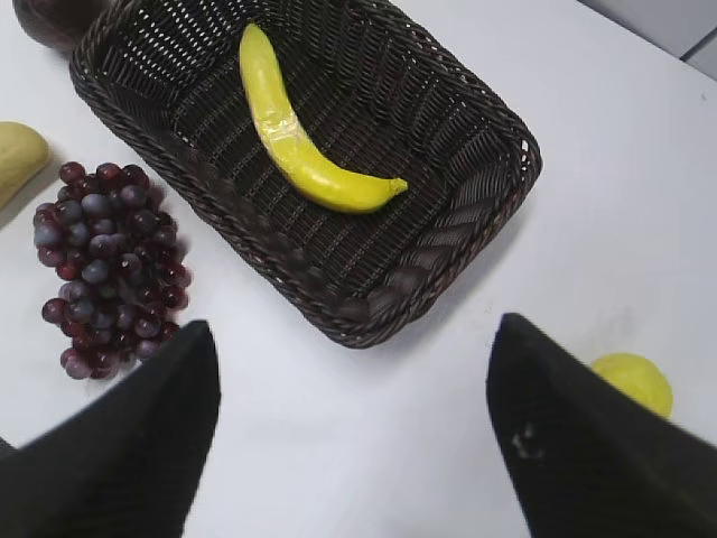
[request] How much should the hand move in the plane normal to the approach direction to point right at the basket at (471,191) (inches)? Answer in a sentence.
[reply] Move the gripper 3.5 in to the right and 2.1 in down.
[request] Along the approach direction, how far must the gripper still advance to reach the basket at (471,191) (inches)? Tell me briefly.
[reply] Still 10.8 in.
